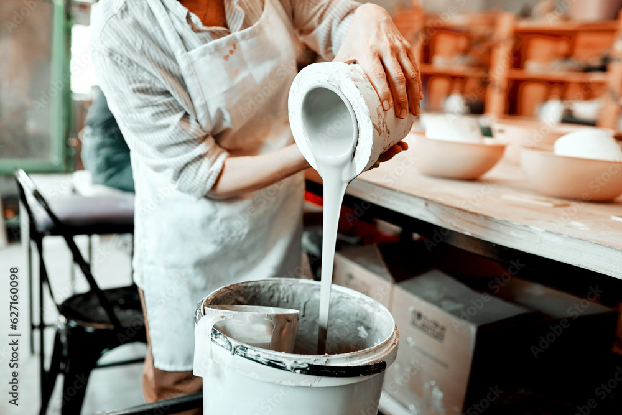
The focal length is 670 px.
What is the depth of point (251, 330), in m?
0.93
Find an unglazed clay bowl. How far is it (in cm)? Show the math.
Position in the image: (454, 157)
Edge pixels: (411, 150), (498, 160)
Apparent span = sqrt((498 - 411)^2 + (160 - 150)^2) = 88 px
Physical span ≈ 19.7 cm
Depth = focal length * physical span / apparent span = 670 * 19.7 / 88 = 150.0 cm
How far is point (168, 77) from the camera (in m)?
1.18
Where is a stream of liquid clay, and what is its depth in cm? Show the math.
Position in the image: (333, 200)
Edge pixels: (320, 353), (341, 132)
Apparent span = sqrt((341 - 320)^2 + (353 - 132)^2) = 222 px
Physical span ≈ 34.2 cm
Depth = focal length * physical span / apparent span = 670 * 34.2 / 222 = 103.2 cm
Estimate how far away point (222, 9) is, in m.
1.29
